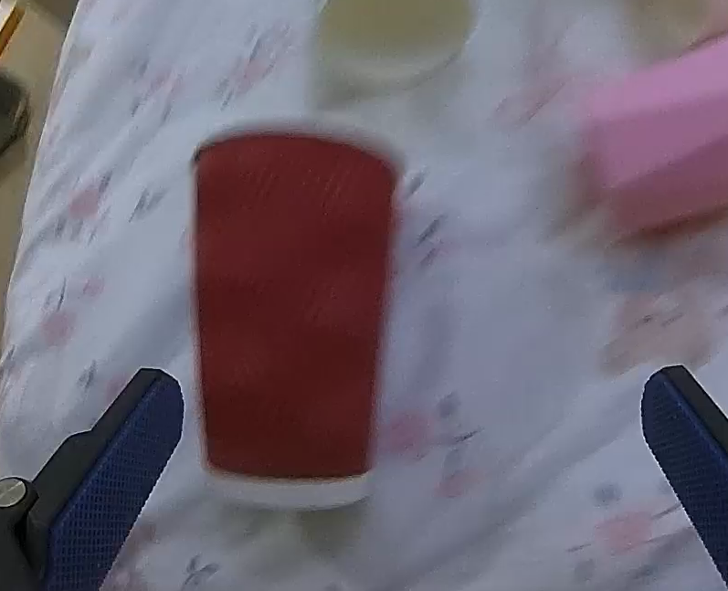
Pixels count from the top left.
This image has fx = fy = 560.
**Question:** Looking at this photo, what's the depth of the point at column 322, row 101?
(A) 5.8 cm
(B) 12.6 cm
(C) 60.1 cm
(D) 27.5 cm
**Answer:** D

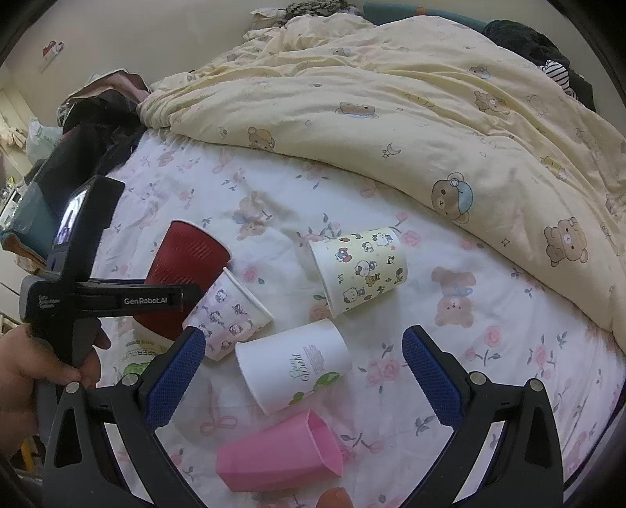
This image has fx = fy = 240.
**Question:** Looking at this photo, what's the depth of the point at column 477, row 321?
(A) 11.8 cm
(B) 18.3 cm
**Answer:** B

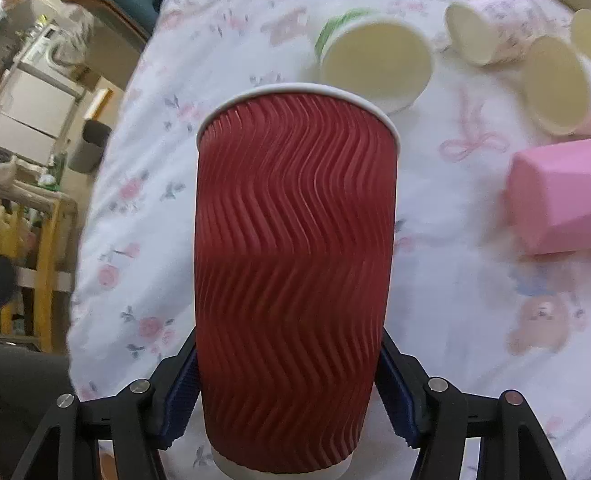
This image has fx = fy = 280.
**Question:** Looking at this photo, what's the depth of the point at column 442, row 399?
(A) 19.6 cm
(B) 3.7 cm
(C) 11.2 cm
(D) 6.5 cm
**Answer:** D

